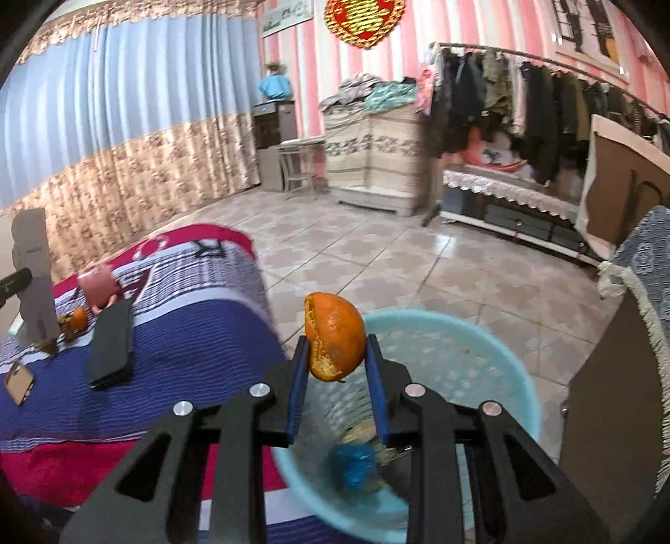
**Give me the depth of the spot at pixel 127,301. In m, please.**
~0.30 m.

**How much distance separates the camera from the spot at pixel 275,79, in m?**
~2.11 m.

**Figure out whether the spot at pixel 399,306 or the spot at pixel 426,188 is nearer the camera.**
The spot at pixel 399,306.

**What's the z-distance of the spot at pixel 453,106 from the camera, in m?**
~1.18 m.

